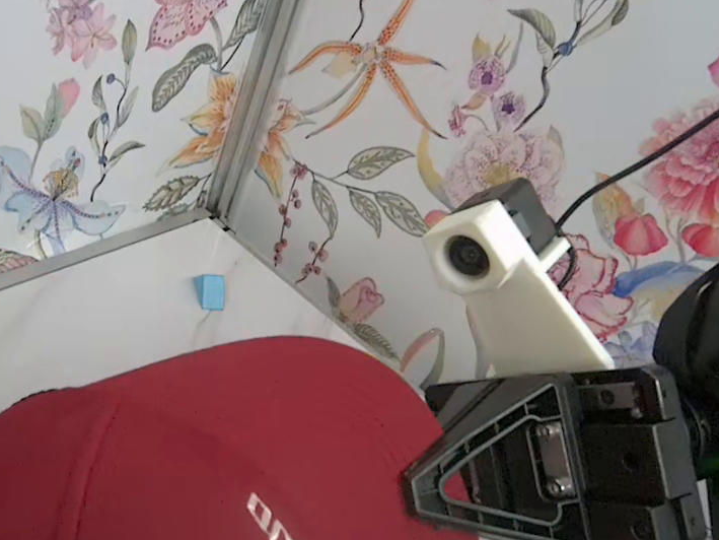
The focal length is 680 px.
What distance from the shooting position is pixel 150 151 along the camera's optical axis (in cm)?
86.6

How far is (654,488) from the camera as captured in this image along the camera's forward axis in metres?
0.30

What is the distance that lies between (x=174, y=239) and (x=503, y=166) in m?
0.40

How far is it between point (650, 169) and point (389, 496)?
22.64 inches

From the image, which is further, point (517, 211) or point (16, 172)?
point (16, 172)

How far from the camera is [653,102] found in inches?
29.41

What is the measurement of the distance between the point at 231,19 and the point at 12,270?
1.306 feet

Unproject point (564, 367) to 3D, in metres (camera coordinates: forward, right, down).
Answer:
(0.332, 0.081, 0.040)

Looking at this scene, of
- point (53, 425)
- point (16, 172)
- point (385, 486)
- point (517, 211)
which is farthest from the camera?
point (16, 172)

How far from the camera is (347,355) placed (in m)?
0.29

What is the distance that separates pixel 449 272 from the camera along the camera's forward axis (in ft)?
1.10

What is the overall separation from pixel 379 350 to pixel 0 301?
50.5 centimetres

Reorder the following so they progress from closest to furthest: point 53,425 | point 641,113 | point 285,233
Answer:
point 53,425 → point 641,113 → point 285,233

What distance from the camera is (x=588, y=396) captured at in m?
0.32

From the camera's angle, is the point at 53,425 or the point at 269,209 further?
the point at 269,209

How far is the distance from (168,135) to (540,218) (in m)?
0.65

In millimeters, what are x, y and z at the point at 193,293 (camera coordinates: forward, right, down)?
(818, -203, 27)

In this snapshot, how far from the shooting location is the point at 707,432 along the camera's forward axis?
1.091 feet

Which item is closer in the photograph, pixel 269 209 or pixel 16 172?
pixel 16 172

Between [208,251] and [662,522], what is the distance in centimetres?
68.6

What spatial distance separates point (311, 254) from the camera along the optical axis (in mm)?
987

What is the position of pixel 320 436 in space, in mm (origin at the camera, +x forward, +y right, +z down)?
(253, -15, 56)

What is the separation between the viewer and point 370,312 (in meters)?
0.96
